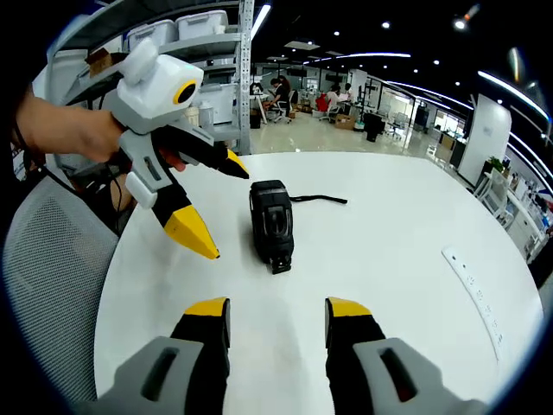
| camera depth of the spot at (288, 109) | 393.9 centimeters |
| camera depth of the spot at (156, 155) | 12.1 centimeters |
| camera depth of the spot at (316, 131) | 361.7 centimeters |
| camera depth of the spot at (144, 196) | 10.3 centimeters |
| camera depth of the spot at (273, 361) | 13.5 centimeters |
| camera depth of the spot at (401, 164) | 55.3 centimeters |
